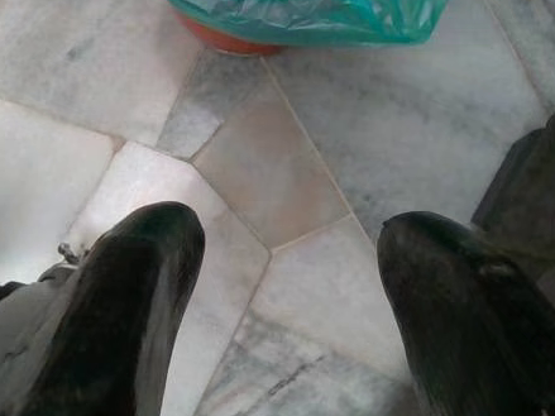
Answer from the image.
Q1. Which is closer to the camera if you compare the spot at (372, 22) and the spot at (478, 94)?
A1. the spot at (372, 22)

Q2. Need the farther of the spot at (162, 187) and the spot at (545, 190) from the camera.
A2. the spot at (162, 187)

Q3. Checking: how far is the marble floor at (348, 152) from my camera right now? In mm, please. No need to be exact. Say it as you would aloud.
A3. six hundred fifty-two millimetres

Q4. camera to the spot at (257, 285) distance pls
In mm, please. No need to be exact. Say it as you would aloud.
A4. six hundred fifty millimetres

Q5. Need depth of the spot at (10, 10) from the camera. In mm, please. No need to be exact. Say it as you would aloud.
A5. five hundred eighty-eight millimetres

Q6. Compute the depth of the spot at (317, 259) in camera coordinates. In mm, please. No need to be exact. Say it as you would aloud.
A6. six hundred fifty-seven millimetres

